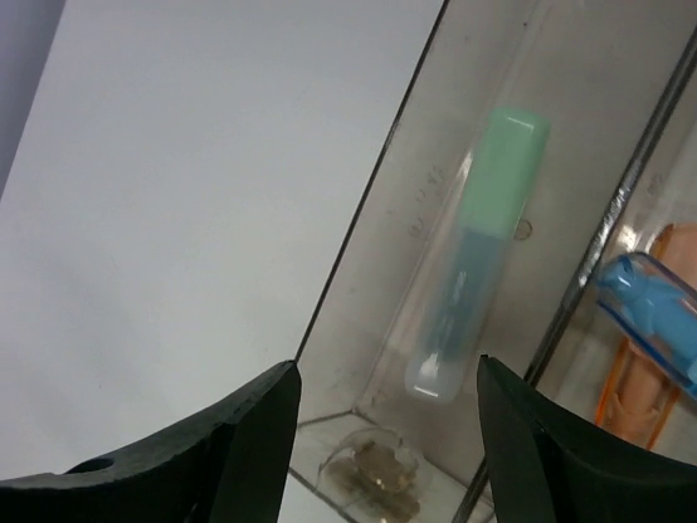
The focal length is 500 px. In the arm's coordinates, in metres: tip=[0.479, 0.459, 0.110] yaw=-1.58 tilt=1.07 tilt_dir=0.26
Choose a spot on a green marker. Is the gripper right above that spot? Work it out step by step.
Green marker: pixel (498, 185)
Spot straight below the gripper: (465, 369)
Offset right in the picture: about 0.022 m
Offset up in the picture: about 0.071 m
Picture right, in the arm's axes = (cos(yaw), sin(yaw)) = (cos(-1.58), sin(-1.58)) = (-0.009, -1.000)
Picture up, in the arm's axes = (-sin(yaw), cos(yaw)) = (1.000, -0.009)
Move = offset right * picture right + offset up * picture up = 0.022 * (-0.009, -1.000) + 0.071 * (1.000, -0.009) = (0.071, -0.023) m
Goal = tip + move = (0.479, 0.459) + (0.071, -0.023) = (0.550, 0.436) m
Length of the move = sqrt(0.071^2 + (-0.023)^2) = 0.075 m
Lined up (within 0.02 m)? 0.075 >= 0.02, so no
